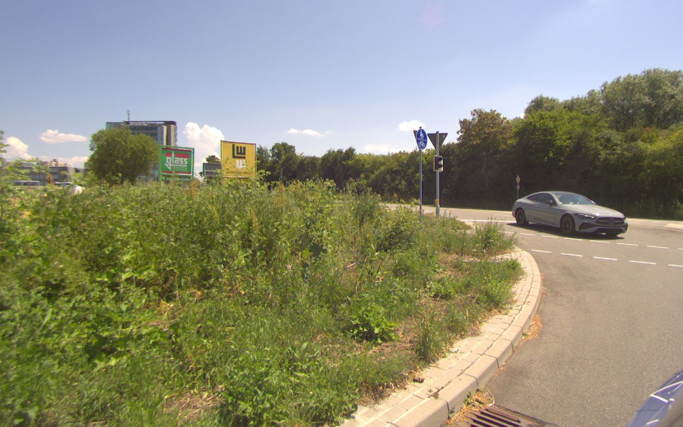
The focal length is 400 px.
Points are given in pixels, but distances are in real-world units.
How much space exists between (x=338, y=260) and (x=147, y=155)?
41.1 meters

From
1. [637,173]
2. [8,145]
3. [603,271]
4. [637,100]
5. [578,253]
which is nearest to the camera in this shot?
[8,145]

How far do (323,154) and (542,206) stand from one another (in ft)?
174

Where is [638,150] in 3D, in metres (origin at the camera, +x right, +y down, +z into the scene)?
(25.02, -5.10, 32.88)

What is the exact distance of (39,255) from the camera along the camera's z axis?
13.6 feet

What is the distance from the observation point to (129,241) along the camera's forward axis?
4757 millimetres

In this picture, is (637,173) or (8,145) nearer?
(8,145)

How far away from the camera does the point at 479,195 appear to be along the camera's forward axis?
43.6 m

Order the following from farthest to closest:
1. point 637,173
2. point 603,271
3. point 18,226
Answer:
point 637,173 > point 603,271 > point 18,226

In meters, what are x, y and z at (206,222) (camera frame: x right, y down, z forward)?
(-1.96, 0.12, 5.77)

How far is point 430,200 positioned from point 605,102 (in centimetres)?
2173

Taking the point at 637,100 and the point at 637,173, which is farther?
the point at 637,100

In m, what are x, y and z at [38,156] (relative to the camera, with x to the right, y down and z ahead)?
(-3.68, -0.66, 4.82)

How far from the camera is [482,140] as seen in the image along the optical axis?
40.9 metres

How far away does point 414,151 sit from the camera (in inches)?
2085

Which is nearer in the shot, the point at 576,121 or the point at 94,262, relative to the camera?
the point at 94,262

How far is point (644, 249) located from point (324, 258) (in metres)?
8.88

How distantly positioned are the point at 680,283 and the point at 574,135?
36034mm

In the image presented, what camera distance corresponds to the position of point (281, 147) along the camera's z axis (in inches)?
3084

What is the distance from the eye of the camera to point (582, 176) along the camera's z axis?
120 feet

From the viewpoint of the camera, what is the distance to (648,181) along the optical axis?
3328cm

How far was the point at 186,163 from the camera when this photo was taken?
2120 cm

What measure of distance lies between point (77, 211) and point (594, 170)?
4171cm
